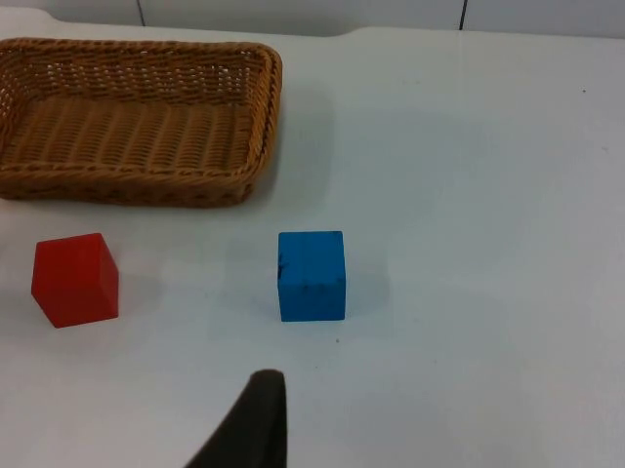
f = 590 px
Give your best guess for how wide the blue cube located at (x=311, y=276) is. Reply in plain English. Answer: To fit around the blue cube located at (x=311, y=276), the fingers should spread 4.9cm.
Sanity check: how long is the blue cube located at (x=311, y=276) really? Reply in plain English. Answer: The longest measurement of the blue cube located at (x=311, y=276) is around 6.9cm.
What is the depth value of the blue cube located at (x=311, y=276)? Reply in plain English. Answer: The blue cube located at (x=311, y=276) appears at a camera distance of 42.2cm.
